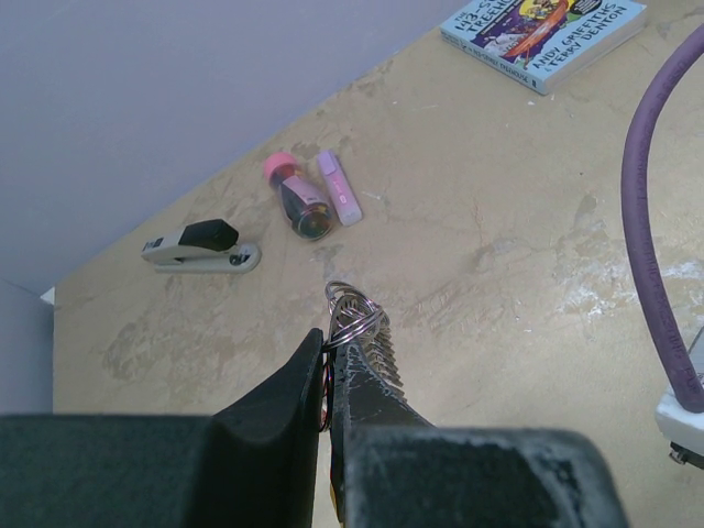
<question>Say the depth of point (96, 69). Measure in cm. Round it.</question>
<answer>47 cm</answer>
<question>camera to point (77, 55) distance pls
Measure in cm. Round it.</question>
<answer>46 cm</answer>
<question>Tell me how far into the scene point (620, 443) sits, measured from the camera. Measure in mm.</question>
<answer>273 mm</answer>
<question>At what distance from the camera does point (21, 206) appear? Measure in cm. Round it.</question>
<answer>53 cm</answer>
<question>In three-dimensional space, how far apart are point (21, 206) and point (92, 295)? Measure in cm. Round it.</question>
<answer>14 cm</answer>
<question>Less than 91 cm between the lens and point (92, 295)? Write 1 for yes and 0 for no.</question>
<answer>1</answer>
